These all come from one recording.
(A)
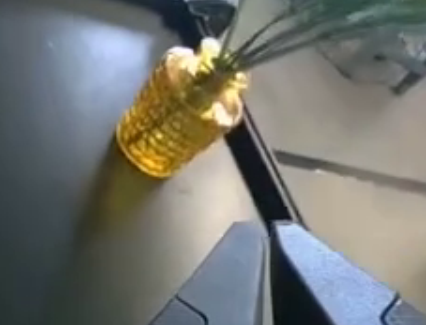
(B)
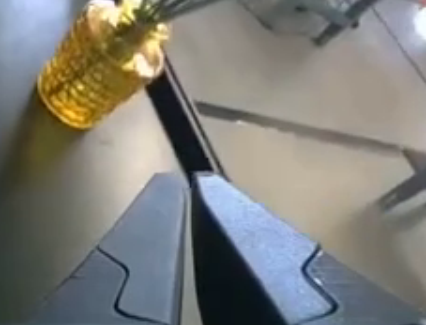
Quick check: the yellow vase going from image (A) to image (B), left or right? left
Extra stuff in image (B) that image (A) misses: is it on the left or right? right
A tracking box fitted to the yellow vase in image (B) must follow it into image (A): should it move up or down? down
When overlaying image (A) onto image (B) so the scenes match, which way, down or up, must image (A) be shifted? up
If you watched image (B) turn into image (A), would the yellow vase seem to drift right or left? right
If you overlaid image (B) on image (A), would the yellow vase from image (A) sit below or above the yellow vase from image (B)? below
